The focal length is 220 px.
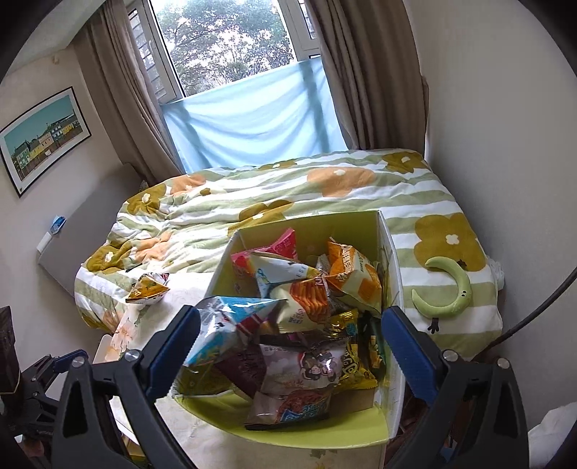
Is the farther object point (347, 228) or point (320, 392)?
point (347, 228)

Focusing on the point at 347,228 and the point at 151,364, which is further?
the point at 347,228

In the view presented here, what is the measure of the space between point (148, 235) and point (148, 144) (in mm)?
738

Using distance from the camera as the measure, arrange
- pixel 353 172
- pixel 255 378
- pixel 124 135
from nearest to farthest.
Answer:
pixel 255 378, pixel 353 172, pixel 124 135

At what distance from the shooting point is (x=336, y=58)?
0.848 m

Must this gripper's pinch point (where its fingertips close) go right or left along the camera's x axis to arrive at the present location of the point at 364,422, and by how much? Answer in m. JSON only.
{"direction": "right", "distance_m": 0.081}

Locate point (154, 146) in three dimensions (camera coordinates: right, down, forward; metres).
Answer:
(-0.978, -0.716, 1.272)

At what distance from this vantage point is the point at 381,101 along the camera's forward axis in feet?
3.365

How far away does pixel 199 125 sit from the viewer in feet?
4.521

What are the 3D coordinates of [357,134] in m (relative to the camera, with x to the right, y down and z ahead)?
(0.416, -0.681, 1.194)

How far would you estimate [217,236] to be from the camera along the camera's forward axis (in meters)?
0.926

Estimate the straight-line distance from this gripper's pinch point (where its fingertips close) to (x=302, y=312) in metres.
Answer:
0.093

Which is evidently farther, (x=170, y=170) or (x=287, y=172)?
(x=170, y=170)

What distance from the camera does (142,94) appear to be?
996 millimetres

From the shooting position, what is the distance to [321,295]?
23.9 centimetres

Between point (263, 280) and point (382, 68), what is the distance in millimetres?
1349

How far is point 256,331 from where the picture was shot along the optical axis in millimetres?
199

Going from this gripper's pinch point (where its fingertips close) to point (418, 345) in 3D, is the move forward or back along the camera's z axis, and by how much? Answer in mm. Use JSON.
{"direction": "back", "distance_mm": 57}

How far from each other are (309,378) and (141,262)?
1.118 metres

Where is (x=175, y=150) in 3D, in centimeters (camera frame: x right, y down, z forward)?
(-89.1, -73.8, 144.1)

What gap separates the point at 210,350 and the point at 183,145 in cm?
177.3

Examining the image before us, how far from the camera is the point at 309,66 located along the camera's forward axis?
105.0 centimetres

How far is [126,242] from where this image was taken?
1.006m

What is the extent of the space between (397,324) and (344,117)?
132.4 centimetres

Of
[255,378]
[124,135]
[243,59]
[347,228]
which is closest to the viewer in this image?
[255,378]

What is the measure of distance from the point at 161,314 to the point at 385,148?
4.832ft

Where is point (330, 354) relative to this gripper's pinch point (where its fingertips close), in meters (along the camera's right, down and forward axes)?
(0.041, 0.075, 0.075)
